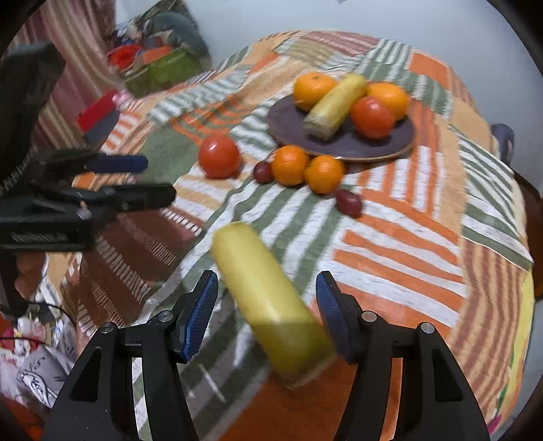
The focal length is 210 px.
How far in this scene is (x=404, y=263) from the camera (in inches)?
4.92

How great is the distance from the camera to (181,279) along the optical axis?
146 millimetres

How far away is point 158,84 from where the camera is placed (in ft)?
3.365

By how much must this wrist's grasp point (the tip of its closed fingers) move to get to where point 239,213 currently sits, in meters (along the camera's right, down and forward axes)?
(-0.022, -0.046, 0.043)

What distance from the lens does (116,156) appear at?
140mm

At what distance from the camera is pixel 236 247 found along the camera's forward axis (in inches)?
4.98

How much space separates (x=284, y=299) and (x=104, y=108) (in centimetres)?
108.7

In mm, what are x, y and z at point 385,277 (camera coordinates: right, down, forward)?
(78, 34, 118)

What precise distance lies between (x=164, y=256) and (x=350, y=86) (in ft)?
0.849

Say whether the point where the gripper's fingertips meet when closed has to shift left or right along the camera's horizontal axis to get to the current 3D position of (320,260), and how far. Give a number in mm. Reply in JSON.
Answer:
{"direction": "right", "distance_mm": 35}

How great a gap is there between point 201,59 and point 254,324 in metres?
1.760

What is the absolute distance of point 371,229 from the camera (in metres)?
0.149

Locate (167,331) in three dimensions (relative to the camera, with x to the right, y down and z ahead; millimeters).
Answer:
(-38, 41, 67)

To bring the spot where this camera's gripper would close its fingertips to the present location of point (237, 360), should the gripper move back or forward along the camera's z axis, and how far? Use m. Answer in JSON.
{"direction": "back", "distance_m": 0.025}

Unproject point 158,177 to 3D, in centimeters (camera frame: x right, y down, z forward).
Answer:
(-13.0, -5.7, 22.8)

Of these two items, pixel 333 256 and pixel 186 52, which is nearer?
pixel 333 256

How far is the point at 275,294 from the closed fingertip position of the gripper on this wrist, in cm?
2.2

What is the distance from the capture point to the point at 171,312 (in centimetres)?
7.6

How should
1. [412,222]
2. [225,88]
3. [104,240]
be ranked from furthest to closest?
[225,88], [104,240], [412,222]

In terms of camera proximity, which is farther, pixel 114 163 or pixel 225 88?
pixel 225 88

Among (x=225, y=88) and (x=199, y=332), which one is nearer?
(x=199, y=332)

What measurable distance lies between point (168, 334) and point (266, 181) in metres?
0.155

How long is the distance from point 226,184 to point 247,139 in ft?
0.241

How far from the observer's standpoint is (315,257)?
135 millimetres

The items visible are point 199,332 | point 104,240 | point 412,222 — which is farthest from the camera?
point 104,240

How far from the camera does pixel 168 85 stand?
0.879 meters
